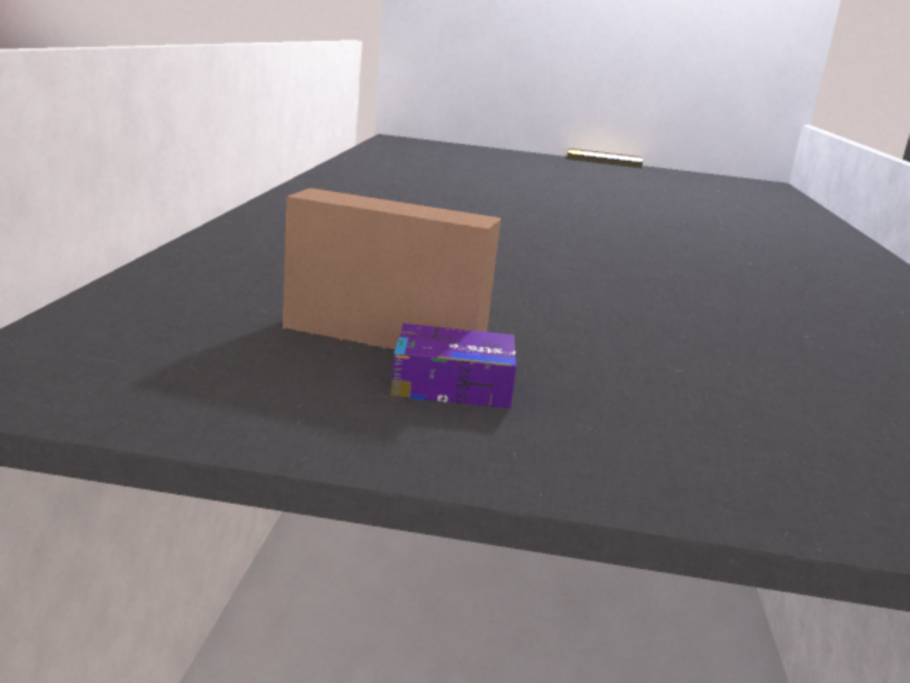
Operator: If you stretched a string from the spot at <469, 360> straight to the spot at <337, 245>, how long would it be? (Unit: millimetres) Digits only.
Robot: 200
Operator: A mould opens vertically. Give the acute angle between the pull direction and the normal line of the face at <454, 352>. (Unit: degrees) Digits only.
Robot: 1
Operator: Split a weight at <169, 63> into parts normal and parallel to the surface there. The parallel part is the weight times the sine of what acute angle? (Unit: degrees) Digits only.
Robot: 90
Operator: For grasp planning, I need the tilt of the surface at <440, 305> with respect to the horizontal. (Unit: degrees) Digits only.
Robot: 90
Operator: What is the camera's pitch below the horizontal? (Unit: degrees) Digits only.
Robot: 21
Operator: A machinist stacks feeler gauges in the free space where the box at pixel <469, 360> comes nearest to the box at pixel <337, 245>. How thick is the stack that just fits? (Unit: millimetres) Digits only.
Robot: 14
